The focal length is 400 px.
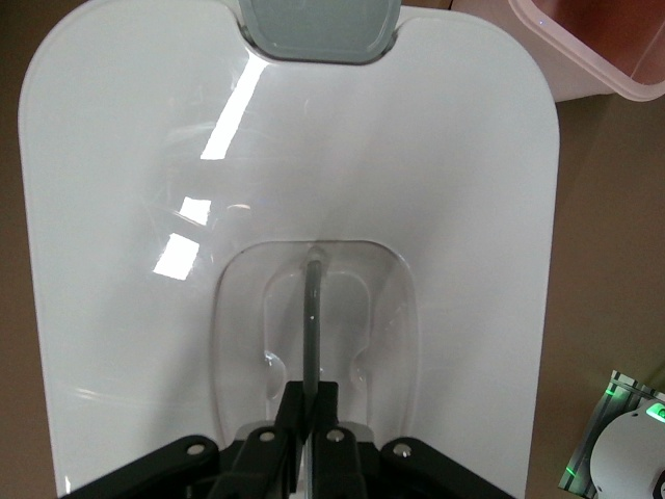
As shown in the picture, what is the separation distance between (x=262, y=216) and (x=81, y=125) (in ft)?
0.235

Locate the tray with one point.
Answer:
(591, 52)

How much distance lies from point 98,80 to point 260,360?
0.418ft

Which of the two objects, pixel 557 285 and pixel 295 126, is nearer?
pixel 295 126

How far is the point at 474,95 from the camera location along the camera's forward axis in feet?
0.529

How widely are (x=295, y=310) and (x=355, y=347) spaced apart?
3.5cm

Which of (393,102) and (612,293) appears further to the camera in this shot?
(612,293)

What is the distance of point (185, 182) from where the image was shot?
15.7 centimetres

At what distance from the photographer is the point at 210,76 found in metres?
0.147

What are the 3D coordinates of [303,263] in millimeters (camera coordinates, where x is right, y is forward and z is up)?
(-14, 174, -4)

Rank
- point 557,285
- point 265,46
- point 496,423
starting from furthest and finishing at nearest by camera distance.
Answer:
1. point 557,285
2. point 496,423
3. point 265,46

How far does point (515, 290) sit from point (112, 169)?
0.562 ft

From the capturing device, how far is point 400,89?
0.519 ft

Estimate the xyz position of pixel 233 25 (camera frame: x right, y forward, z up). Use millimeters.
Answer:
(-37, 144, 82)

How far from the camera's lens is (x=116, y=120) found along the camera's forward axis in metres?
0.146

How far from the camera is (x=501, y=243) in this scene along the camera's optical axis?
0.173 metres

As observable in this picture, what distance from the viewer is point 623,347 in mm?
572

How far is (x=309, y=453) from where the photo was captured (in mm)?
137
